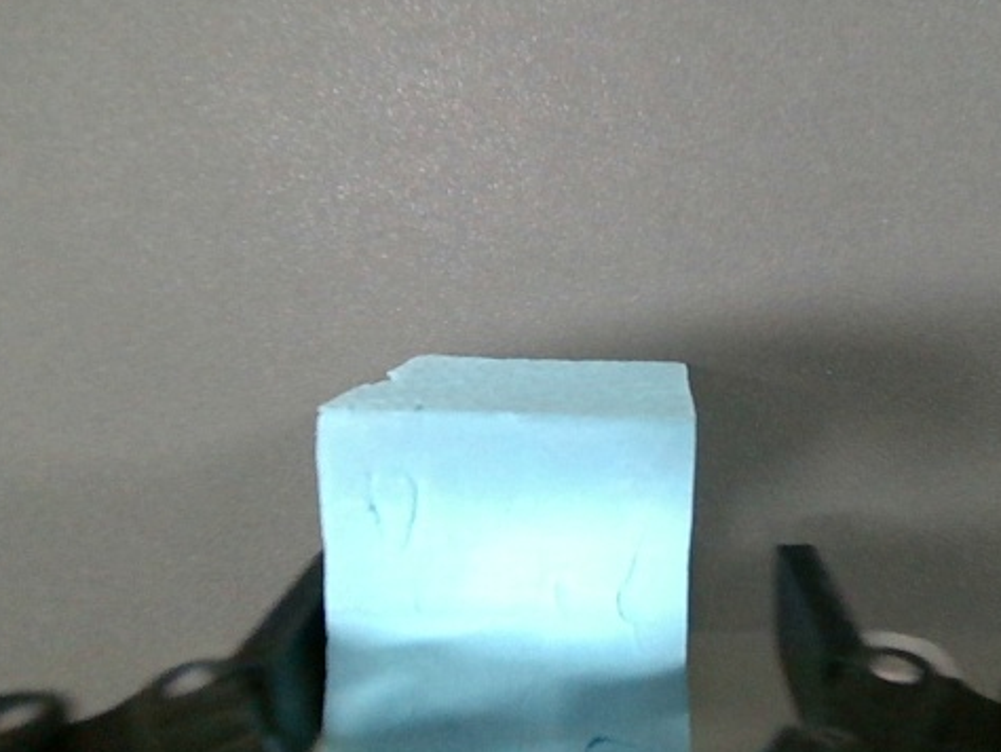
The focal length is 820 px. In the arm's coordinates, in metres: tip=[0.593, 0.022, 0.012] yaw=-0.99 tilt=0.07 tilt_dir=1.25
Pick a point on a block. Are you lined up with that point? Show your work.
Block: at (507, 548)
Going straight down, the gripper lands at: (571, 610)
Gap right in the image ≈ -0.003 m
Gap up in the image ≈ 0.028 m
Image right, in the arm's axes = (cos(yaw), sin(yaw)) = (cos(-0.99), sin(-0.99)) = (0.549, -0.836)
Image up, in the arm's axes = (-sin(yaw), cos(yaw)) = (0.836, 0.549)
Move = gap right · image right + gap up · image up = -0.003 · (0.549, -0.836) + 0.028 · (0.836, 0.549) = (0.022, 0.018) m
Goal = tip + move = (0.593, 0.022) + (0.022, 0.018) = (0.615, 0.040) m
Length of the move = √(0.022² + 0.018²) = 0.028 m
Lined up (within 0.02 m)? 0.028 ≥ 0.02, so no
